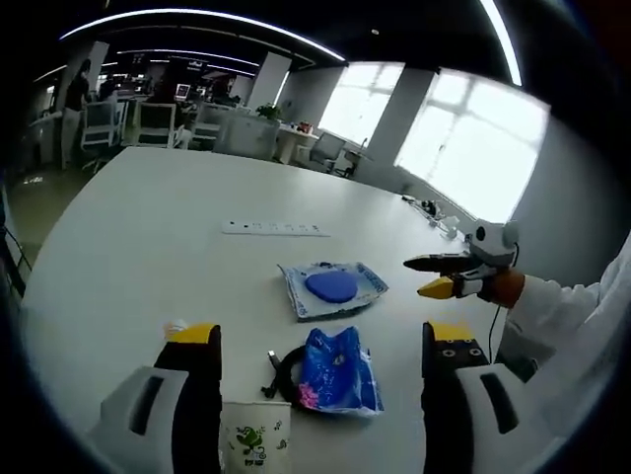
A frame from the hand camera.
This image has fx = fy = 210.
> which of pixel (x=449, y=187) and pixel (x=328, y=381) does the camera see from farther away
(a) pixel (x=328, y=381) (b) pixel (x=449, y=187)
b
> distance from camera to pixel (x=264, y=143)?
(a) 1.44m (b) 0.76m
a
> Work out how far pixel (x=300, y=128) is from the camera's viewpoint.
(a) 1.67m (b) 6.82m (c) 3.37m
c
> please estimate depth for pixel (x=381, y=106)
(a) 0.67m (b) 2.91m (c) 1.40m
b
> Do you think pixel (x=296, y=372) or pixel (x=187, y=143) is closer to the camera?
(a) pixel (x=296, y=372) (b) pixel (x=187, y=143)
a
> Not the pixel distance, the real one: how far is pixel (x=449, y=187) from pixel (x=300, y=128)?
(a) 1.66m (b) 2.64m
b
